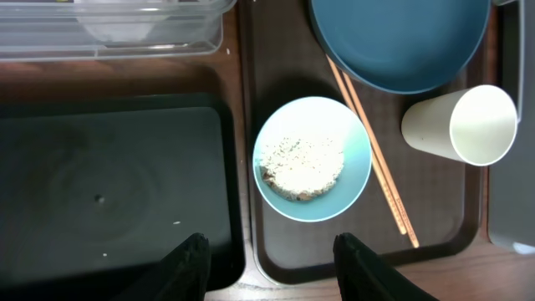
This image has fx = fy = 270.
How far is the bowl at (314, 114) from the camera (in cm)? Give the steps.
Physical size ≈ 12.0 cm
Edges: (311, 97), (311, 221)
Size in the image = 221 - 97 = 124 px
Distance = focal length × physical size / size in the image = 270 × 12.0 / 124 = 26.1 cm
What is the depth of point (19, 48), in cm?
24.0
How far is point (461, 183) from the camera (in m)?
0.35
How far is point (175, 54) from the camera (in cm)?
26.9
